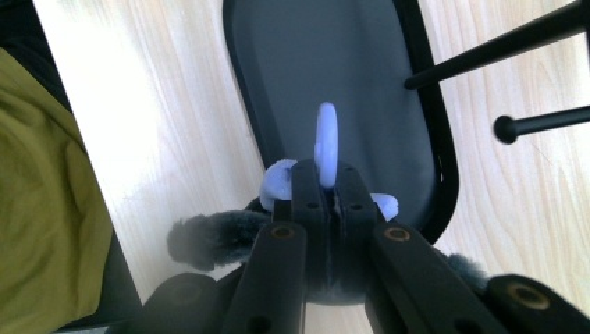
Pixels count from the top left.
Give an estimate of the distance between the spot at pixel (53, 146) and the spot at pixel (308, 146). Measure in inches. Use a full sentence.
A straight line from the spot at pixel (53, 146) to the spot at pixel (308, 146) would be 10.7 inches long.
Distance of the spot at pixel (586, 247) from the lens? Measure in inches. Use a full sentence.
The spot at pixel (586, 247) sits 11.5 inches from the camera.
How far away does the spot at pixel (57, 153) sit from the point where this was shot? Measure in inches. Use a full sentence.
The spot at pixel (57, 153) is at a depth of 12.6 inches.
